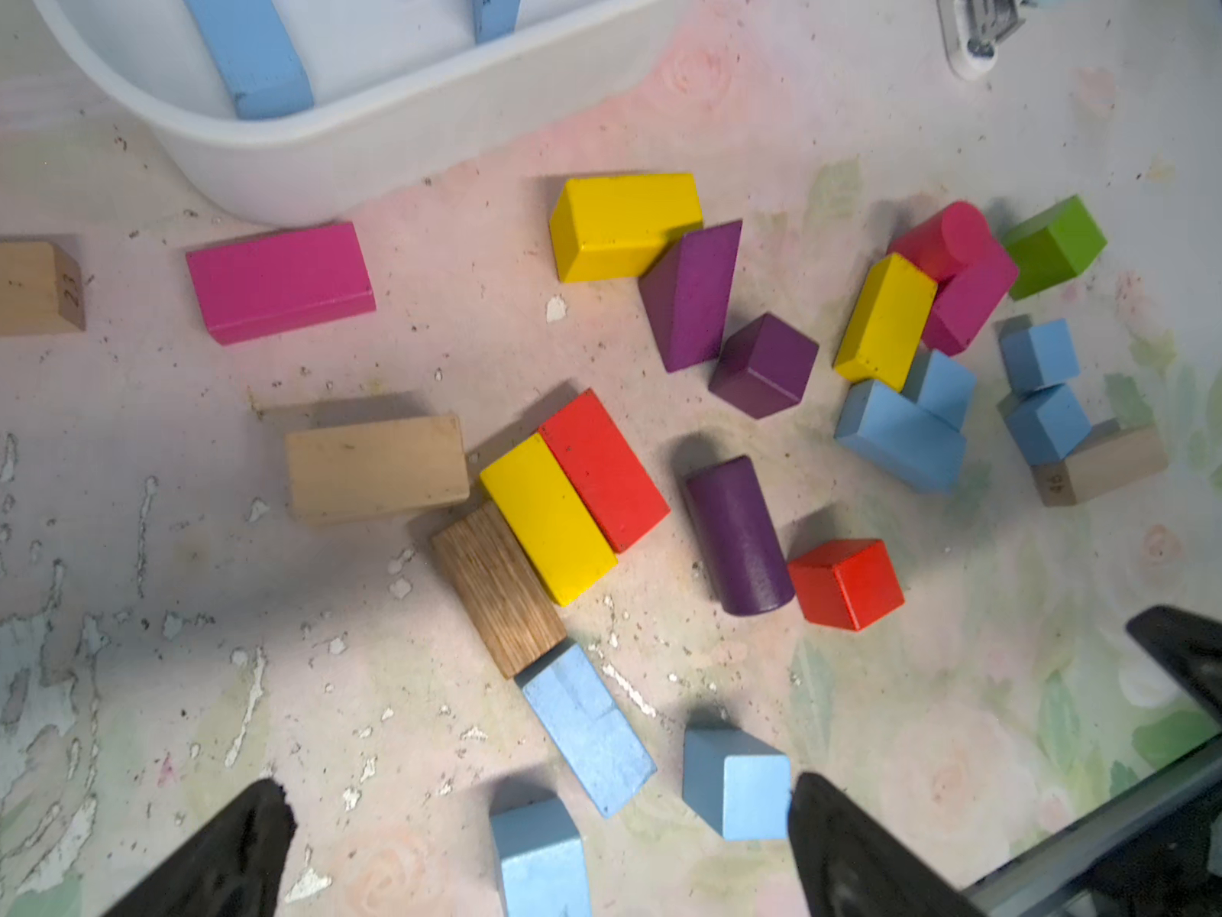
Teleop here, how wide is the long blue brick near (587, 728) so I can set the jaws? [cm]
Close to 3 centimeters.
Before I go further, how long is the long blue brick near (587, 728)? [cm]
Looks like 6 centimeters.
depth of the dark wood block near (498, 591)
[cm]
19 centimeters.
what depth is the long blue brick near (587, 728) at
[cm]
Its depth is about 20 centimeters.
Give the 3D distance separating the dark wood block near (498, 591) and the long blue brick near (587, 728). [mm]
61 millimeters or so.
